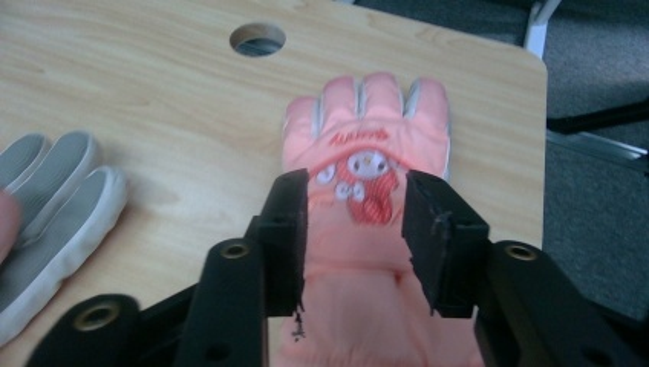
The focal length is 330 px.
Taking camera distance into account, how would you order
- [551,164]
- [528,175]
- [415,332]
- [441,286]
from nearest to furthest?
[441,286] < [415,332] < [528,175] < [551,164]

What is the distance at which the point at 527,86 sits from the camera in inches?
10.98

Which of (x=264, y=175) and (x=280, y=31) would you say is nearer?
(x=264, y=175)

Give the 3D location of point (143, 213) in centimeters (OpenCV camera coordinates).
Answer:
(-11.2, 1.8, 20.6)

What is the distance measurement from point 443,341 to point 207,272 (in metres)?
0.103

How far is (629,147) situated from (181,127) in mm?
1296

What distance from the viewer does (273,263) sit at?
0.076m

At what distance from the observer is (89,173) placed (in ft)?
0.637

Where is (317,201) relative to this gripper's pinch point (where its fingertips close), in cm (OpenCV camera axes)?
(-1.2, 0.1, 6.8)

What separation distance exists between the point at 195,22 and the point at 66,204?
0.676 ft

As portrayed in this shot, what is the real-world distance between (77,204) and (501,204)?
0.254m

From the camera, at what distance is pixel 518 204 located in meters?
0.219

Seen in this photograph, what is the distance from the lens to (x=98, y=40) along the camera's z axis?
0.946ft

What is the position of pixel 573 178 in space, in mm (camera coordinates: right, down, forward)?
(731, -18, 963)

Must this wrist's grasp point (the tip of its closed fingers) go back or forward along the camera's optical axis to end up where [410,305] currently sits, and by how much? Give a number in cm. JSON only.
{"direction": "forward", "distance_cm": 2.2}

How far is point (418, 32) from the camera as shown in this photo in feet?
1.018

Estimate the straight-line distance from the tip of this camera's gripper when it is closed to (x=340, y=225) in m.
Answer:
0.049

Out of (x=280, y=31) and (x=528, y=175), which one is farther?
(x=280, y=31)

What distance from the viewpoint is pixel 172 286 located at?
0.603ft

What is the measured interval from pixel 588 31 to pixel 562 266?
1.062m

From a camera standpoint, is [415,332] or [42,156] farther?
[42,156]

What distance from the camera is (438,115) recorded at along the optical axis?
0.198 meters

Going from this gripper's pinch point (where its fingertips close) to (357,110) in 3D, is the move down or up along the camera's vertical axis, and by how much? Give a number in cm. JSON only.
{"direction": "up", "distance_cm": 5.3}

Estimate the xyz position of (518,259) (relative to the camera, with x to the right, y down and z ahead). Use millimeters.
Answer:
(40, 15, 68)

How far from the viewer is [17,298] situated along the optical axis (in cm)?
15.8

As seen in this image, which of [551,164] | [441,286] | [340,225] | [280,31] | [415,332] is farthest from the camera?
[551,164]

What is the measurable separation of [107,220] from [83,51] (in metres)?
0.187
